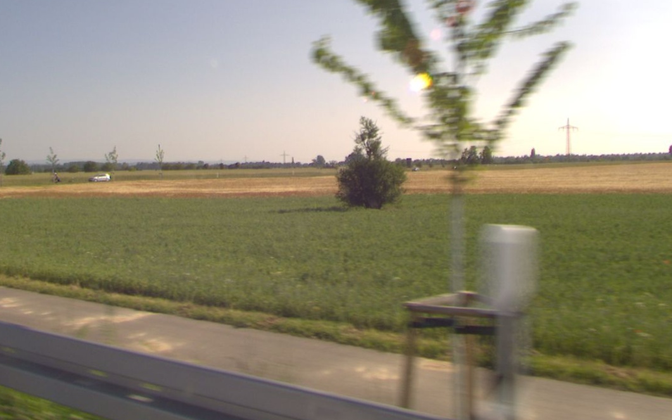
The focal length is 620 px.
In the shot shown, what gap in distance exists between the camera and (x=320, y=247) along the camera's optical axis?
2379 centimetres

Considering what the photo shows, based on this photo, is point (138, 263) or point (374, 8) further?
point (138, 263)

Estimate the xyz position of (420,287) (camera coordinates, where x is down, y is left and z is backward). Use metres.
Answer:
(1.90, -2.15, -16.49)

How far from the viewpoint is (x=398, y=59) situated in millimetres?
4416

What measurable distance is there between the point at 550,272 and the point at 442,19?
14.9m

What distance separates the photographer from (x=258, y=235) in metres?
28.2

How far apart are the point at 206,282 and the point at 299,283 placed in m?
2.57

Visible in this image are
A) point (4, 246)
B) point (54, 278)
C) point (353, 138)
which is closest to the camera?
point (54, 278)

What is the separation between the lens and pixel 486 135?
4672 mm

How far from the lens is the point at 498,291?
1680cm

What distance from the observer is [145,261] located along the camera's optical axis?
20892 mm

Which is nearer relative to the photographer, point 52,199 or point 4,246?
point 4,246

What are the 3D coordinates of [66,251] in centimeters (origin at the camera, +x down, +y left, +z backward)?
(156, 1056, -2371)

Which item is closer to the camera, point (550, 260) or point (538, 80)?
point (538, 80)

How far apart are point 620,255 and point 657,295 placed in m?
4.98

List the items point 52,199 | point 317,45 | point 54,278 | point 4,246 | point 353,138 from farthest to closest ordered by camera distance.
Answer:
point 52,199 > point 353,138 > point 4,246 > point 54,278 > point 317,45

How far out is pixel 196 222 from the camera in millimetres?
34680

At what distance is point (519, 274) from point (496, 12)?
48.3 feet

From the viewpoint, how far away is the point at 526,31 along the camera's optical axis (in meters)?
4.33

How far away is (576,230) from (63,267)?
68.3 ft

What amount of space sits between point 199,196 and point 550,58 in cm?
5711

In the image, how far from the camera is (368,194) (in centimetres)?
4390

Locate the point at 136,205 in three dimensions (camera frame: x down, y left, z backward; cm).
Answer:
(-29, 1553, -4729)
